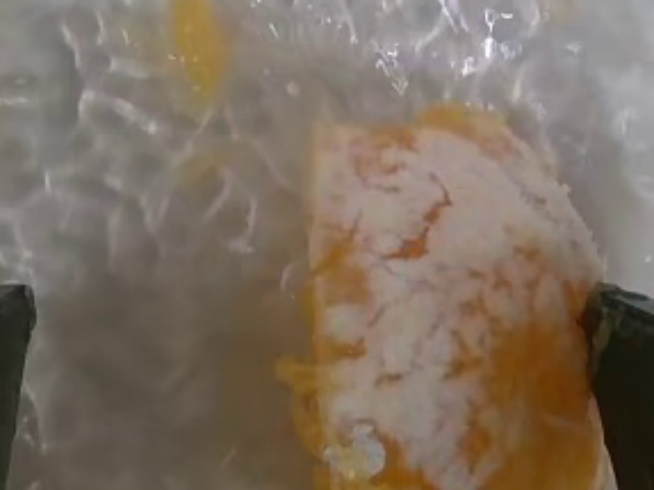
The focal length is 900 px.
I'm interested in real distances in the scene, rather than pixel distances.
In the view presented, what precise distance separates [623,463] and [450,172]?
3.6 centimetres

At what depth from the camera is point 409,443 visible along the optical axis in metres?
0.092

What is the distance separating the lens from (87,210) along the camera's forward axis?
10.5 centimetres

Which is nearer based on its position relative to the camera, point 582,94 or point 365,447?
point 365,447

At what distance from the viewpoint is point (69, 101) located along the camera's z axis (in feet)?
0.340

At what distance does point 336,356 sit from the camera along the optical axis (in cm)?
9.1

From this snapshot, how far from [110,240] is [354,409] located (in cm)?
3.6

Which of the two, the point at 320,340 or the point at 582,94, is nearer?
the point at 320,340

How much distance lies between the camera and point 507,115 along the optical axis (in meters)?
0.122

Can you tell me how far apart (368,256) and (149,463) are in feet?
0.123

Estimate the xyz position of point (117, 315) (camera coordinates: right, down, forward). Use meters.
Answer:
(-0.025, 0.008, 0.106)

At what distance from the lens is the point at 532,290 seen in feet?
0.333

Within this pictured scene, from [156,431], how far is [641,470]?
0.053 metres

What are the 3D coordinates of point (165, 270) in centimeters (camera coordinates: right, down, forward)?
(-2.0, 0.3, 10.7)

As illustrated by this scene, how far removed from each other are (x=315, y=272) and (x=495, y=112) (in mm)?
40

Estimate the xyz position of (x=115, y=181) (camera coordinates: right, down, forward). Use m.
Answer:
(-0.025, -0.008, 0.105)

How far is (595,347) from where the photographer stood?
0.334ft

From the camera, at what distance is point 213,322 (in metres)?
0.109

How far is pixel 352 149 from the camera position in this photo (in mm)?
101
